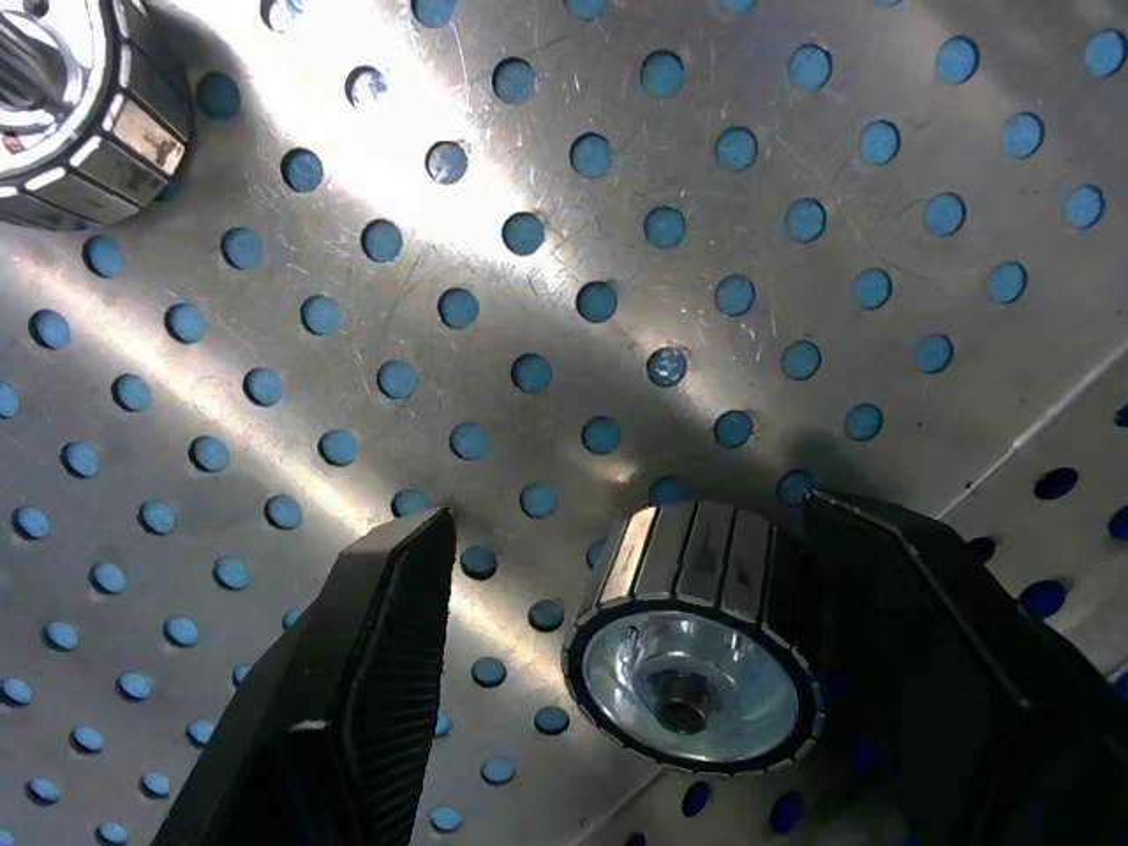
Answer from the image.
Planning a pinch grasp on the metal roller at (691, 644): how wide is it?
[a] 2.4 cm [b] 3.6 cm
[b]
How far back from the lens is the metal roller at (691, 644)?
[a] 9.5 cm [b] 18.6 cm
[a]
